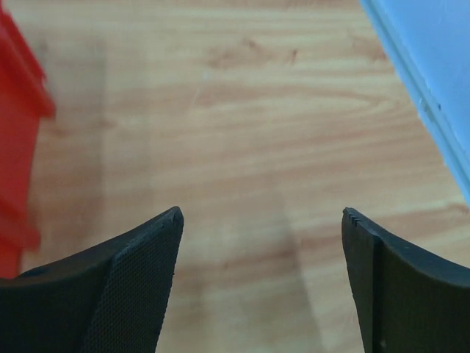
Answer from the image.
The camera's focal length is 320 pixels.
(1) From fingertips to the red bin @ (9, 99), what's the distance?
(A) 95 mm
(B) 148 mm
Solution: B
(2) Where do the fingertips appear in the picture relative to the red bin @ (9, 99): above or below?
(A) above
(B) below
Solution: B
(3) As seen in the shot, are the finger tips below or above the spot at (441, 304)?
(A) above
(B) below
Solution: A
